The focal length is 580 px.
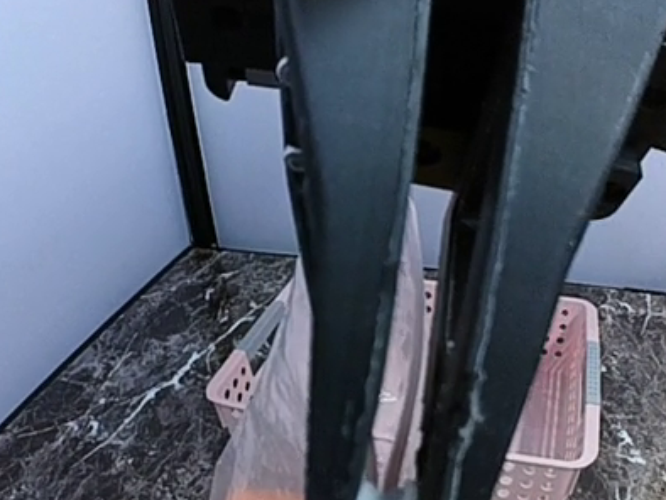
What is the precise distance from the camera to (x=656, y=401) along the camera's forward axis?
0.48m

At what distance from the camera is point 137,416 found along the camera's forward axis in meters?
0.53

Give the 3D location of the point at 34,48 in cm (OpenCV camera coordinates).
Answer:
(-33.6, -23.5, 57.5)

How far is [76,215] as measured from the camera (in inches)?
26.21

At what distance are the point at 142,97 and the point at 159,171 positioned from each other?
114mm

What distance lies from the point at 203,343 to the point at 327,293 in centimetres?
60.5

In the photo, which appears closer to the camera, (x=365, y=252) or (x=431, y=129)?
(x=365, y=252)

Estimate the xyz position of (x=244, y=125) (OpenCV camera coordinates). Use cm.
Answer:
(-12.8, -18.1, 82.4)

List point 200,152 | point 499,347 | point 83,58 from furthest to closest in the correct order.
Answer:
point 200,152
point 83,58
point 499,347

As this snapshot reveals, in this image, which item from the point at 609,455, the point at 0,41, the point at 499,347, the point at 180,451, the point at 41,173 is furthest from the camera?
the point at 41,173

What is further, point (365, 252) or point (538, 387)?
point (538, 387)

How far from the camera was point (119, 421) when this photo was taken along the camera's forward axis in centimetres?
53.0

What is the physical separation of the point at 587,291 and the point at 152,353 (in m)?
0.52

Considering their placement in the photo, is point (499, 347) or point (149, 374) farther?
point (149, 374)

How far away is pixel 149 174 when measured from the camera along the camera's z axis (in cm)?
79.5

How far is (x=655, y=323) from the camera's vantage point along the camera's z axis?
590 millimetres

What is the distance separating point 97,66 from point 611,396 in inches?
27.60

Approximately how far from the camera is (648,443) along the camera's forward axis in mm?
440

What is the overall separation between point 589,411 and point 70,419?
48.3 cm

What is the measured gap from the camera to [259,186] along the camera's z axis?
0.86 m

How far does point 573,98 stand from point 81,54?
71.4cm

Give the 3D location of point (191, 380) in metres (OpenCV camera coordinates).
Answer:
(-0.146, 0.135, 0.578)

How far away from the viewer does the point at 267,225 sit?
0.89 meters
